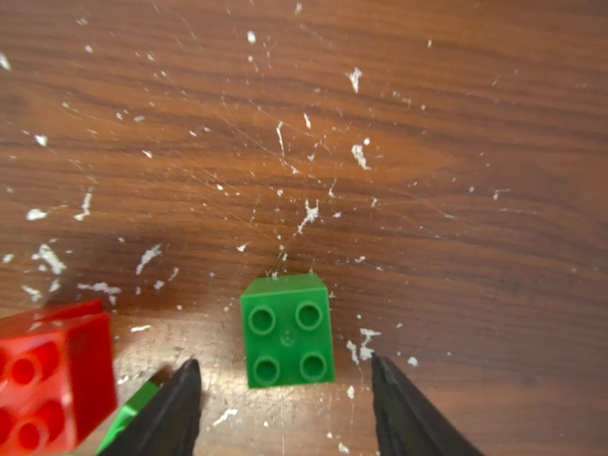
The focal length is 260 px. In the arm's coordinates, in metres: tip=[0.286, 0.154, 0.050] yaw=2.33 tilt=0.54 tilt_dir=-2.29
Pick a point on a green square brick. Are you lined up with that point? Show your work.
Green square brick: at (288, 332)
Going straight down, the gripper lands at: (279, 375)
Error right in the image ≈ 0.003 m
Error up in the image ≈ 0.018 m
Image right, in the arm's axes = (cos(yaw), sin(yaw)) = (cos(2.33), sin(2.33)) = (-0.688, 0.725)
Image up, in the arm's axes = (-sin(yaw), cos(yaw)) = (-0.725, -0.688)
Move = error right × image right + error up × image up = 0.003 × (-0.688, 0.725) + 0.018 × (-0.725, -0.688) = (-0.015, -0.010) m
Target = tip + move = (0.286, 0.154) + (-0.015, -0.010) = (0.271, 0.144) m
Distance to move = √((-0.015)² + (-0.010)²) = 0.018 m
Lined up (within 0.02 m)? 0.018 < 0.02, so yes
